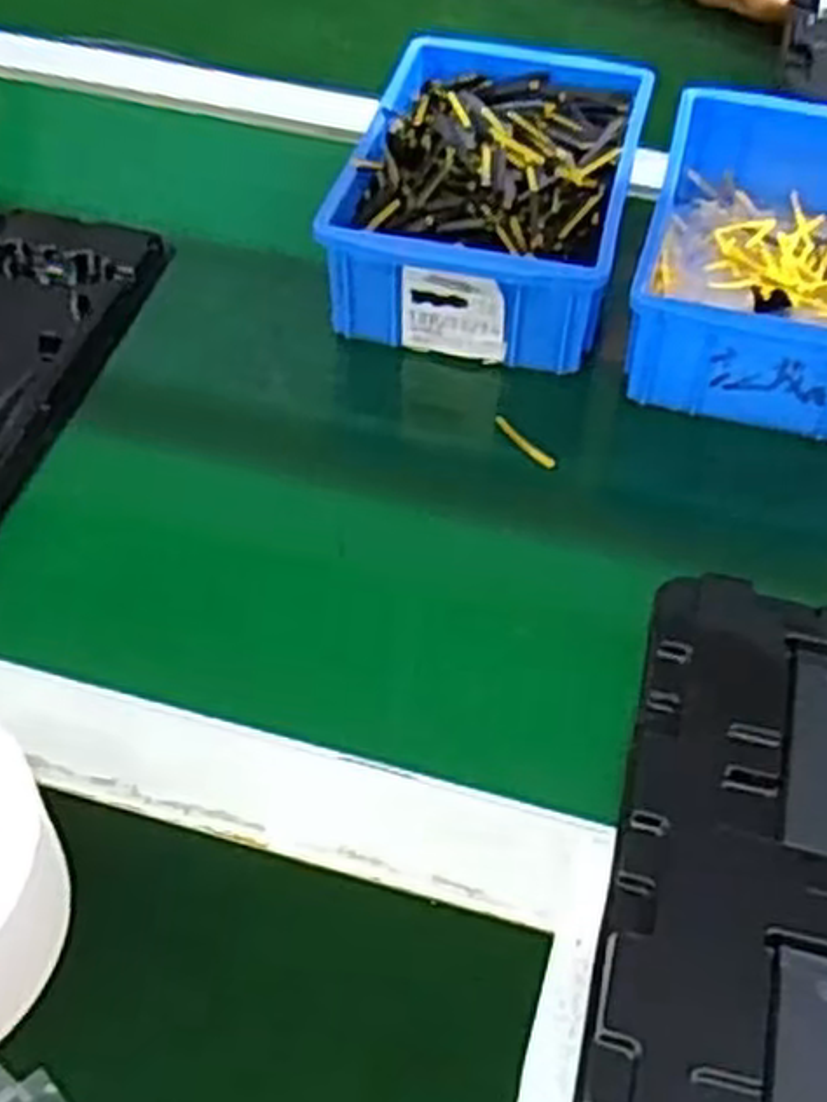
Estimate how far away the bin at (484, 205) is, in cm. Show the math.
Edge pixels: (509, 46), (443, 358)
Actual size ≈ 16.5 cm
Size in the image = √((509 - 443)² + (358 - 46)²) = 319 px
Focal length ≈ 1180 px
Distance = focal length · actual size / size in the image = 1180 · 16.5 / 319 = 61.0 cm
